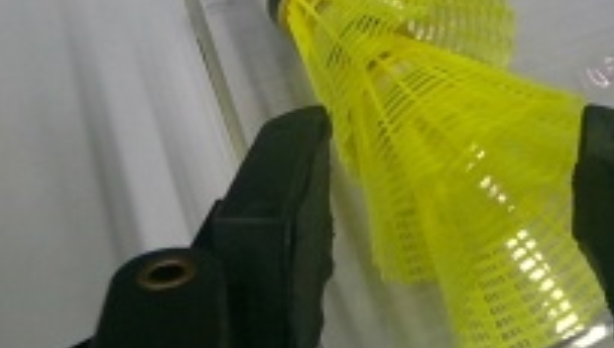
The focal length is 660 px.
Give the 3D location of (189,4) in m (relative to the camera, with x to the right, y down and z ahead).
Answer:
(-0.039, -0.057, 0.223)

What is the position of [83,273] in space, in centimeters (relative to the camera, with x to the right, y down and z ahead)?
(-6.0, 2.7, 19.1)

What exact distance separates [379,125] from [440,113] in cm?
1.5

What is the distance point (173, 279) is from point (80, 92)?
0.157 meters

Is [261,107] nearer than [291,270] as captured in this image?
No

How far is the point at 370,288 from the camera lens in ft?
0.611

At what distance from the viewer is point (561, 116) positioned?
0.126m

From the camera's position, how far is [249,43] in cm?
22.2

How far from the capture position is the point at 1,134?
0.208m

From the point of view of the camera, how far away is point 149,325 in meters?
0.065

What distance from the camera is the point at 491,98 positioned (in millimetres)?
130

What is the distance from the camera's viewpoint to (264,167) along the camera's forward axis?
0.088 metres

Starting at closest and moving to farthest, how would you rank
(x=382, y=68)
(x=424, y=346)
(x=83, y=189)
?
(x=382, y=68) < (x=424, y=346) < (x=83, y=189)

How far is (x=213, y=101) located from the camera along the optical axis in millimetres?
213

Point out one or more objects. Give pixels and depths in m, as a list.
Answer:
- shuttlecock (424,146): 0.129 m

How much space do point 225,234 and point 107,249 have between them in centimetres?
12.7

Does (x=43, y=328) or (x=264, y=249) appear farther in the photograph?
(x=43, y=328)
